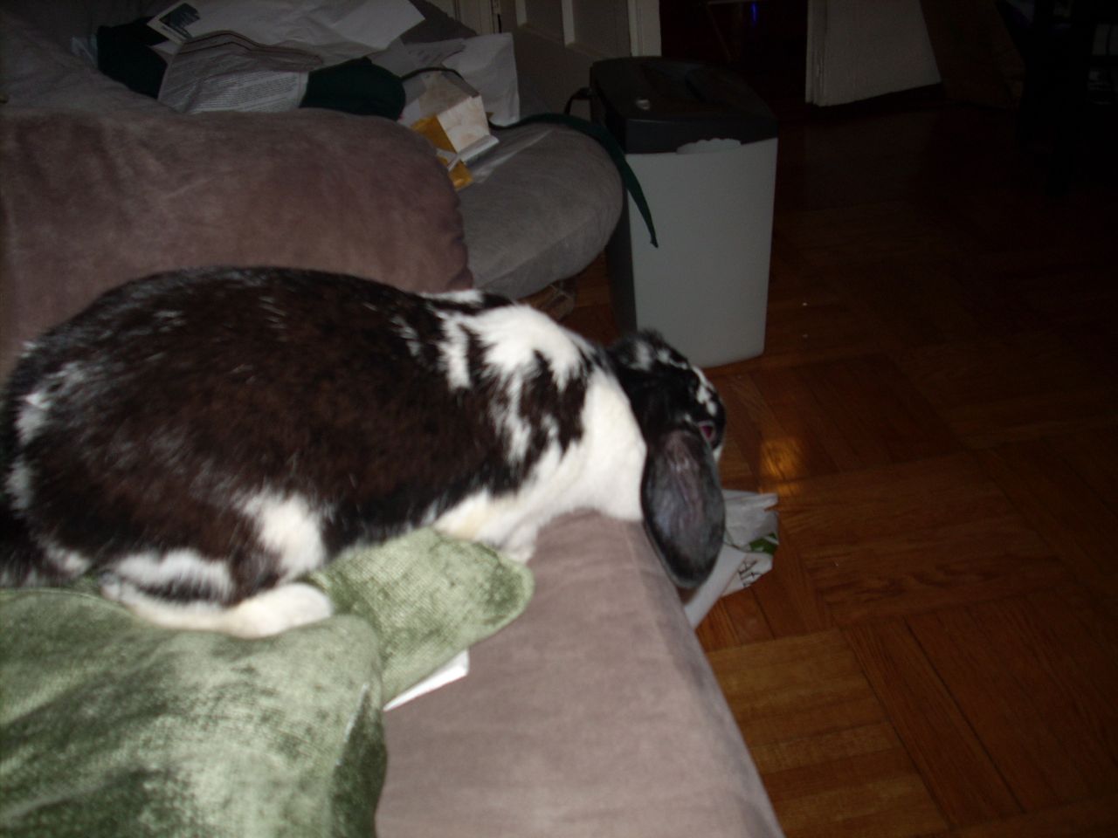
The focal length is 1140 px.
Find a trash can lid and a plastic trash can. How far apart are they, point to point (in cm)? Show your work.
Trash can lid: pixel (675, 104), depth ≈ 144.7 cm
Plastic trash can: pixel (691, 204), depth ≈ 147.2 cm
Gap in the image plane ≈ 12.5 cm
Depth gap = 147.2 − 144.7 = 2.5 cm
Total distance = √(gap in the image plane² + depth gap²) = √(12.5² + 2.5²) = 12.7 cm
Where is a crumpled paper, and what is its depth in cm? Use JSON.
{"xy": [739, 550], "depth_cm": 126.2}
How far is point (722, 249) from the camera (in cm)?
152.7
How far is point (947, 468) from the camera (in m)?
1.41
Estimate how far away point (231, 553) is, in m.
0.80
